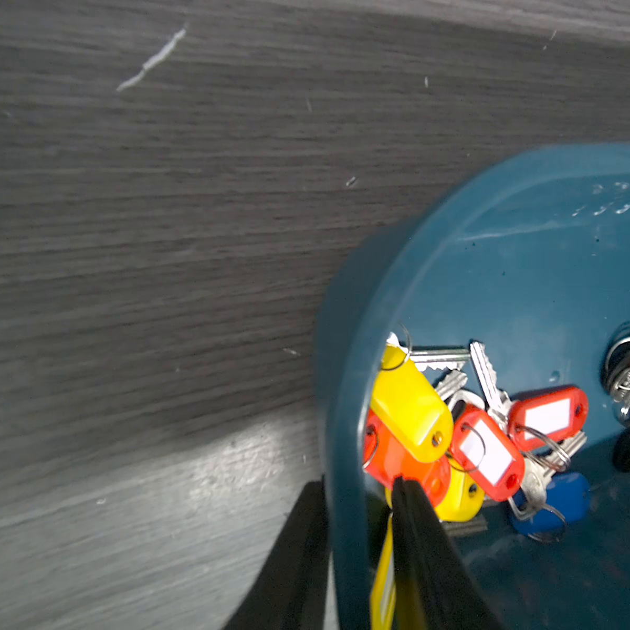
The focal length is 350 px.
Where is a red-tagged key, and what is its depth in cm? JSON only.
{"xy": [485, 451], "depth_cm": 13.0}
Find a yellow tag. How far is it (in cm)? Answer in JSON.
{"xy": [408, 405], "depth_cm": 11.1}
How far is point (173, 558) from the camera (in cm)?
11.3
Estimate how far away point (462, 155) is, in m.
0.129
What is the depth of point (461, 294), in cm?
13.0
